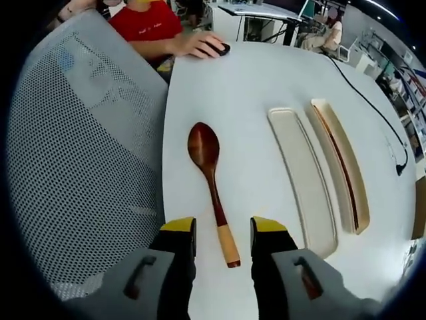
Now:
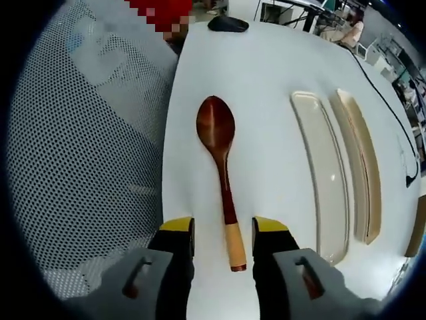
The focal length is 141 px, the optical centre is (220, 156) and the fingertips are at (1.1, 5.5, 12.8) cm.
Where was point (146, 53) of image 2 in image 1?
[136, 79]
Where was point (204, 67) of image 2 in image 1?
[190, 94]
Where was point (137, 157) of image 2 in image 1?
[134, 179]
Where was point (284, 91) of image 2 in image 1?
[261, 110]
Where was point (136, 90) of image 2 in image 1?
[129, 113]
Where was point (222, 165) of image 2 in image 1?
[211, 179]
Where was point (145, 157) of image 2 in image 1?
[144, 180]
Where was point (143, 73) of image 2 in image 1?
[134, 97]
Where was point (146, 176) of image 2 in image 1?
[145, 199]
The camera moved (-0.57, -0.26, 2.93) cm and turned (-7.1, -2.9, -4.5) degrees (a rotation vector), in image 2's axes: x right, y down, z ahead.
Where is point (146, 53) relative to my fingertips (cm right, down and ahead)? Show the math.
Match in image 1: (136, 79)
Lens distortion: too large to triangulate
Estimated depth ≈ 14.3 cm
Right of the camera ≈ -10.7 cm
Down from the camera ≈ -14.9 cm
Offset = (right, down, depth) - fingertips = (-10.7, -14.9, 14.3) - (1.1, 5.5, 12.8) = (-11.8, -20.4, 1.5) cm
Would the fingertips close on that exact spot? no
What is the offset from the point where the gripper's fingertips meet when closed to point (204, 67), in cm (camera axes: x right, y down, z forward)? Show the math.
Match in image 1: (190, 94)
Lens distortion: too large to triangulate
Estimated depth ≈ 19.1 cm
Right of the camera ≈ -2.6 cm
Down from the camera ≈ -14.1 cm
Offset = (right, down, depth) - fingertips = (-2.6, -14.1, 19.1) - (1.1, 5.5, 12.8) = (-3.7, -19.6, 6.3) cm
Would the fingertips close on that exact spot? no
